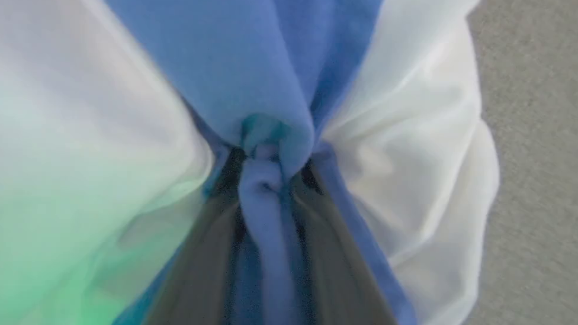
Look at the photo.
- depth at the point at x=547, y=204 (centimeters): 11.8
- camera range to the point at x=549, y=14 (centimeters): 11.2
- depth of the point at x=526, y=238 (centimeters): 11.8
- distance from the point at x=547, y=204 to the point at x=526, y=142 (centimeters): 2.5
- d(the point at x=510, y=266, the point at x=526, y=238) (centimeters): 1.2
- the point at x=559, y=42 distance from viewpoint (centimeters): 11.3
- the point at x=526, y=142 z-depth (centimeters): 11.5
